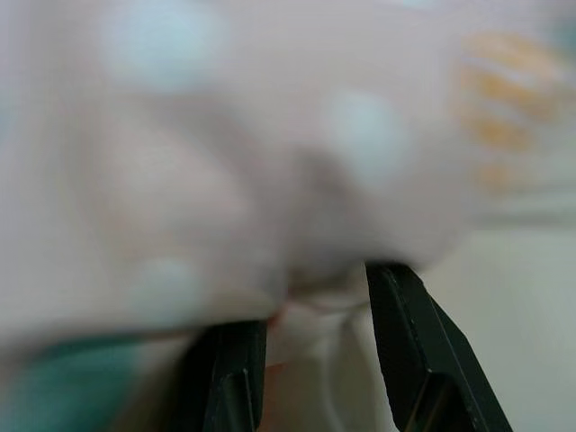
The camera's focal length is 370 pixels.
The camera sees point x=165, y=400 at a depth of 6.8 centimetres.
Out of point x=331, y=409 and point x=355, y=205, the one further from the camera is point x=331, y=409.
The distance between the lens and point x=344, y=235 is 8.1 centimetres.
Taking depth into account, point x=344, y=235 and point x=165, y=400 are 4.8 centimetres apart.
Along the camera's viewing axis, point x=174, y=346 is 7.1 centimetres out.
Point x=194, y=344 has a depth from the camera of 7.4 centimetres.
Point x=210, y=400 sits 6.3 centimetres from the camera.
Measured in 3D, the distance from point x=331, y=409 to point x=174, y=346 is 5.8 centimetres.
